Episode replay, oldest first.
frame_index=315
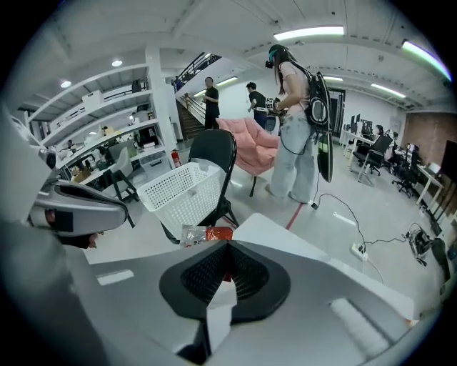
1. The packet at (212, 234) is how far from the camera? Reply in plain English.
The packet at (212, 234) has a depth from the camera of 12.1cm.
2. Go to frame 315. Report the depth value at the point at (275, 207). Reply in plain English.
The camera depth at the point at (275, 207) is 109.5cm.
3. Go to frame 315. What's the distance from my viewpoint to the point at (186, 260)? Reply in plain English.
The range from the camera to the point at (186, 260) is 6.6cm.
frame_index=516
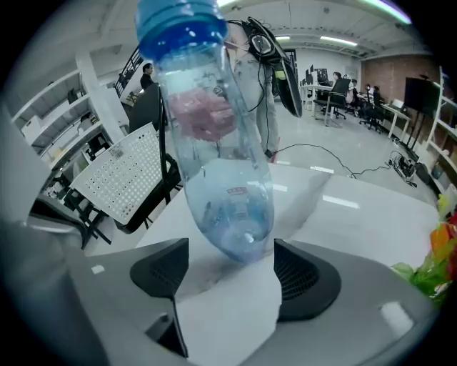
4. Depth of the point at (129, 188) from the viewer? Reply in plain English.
The camera is separated from the point at (129, 188) by 27.8cm.
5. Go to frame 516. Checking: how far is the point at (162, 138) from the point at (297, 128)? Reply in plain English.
The distance separating the point at (162, 138) and the point at (297, 128) is roughly 196.7cm.
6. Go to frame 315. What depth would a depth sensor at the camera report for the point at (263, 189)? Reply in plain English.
The camera is separated from the point at (263, 189) by 135.9cm.
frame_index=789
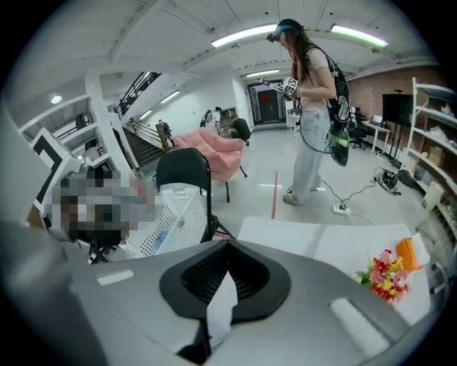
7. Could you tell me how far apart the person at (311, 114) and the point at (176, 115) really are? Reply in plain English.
The actual distance between the person at (311, 114) and the point at (176, 115) is close to 537.8cm.
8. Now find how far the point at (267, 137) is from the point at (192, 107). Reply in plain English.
The distance from the point at (192, 107) to the point at (267, 137) is 328.1cm.
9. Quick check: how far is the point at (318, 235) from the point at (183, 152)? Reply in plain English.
The distance of the point at (318, 235) from the point at (183, 152) is about 72.4cm.
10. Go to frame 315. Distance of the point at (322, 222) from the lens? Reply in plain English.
The point at (322, 222) has a depth from the camera of 84.0cm.
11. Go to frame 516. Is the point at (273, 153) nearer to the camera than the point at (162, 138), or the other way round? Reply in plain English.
Of the point at (162, 138) and the point at (273, 153), the one in front from the camera's view is the point at (162, 138).
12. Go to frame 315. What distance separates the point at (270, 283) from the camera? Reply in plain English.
In camera coordinates, the point at (270, 283) has a depth of 5.4cm.
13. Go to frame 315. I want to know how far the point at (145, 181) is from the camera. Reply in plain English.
The point at (145, 181) appears at a camera distance of 148.9cm.
